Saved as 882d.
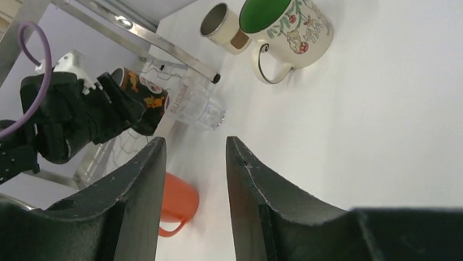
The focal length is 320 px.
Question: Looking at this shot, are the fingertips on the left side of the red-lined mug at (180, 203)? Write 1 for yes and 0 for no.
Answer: 0

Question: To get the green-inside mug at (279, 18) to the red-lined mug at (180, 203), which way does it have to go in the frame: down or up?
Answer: down

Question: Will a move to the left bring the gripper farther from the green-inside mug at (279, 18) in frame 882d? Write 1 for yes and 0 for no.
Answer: 1

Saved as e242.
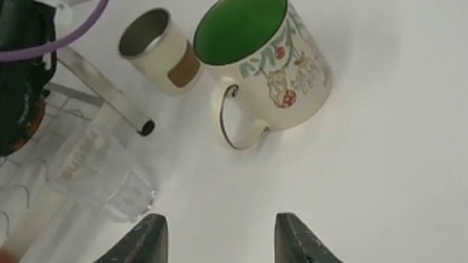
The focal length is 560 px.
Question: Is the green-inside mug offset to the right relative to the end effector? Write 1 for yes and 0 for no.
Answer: 1

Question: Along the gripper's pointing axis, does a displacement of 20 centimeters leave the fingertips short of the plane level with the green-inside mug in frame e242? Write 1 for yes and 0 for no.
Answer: 1

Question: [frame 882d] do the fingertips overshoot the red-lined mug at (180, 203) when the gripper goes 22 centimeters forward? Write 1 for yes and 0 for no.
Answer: 1

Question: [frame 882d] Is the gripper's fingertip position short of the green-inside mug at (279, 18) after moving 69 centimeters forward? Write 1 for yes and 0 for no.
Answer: 0

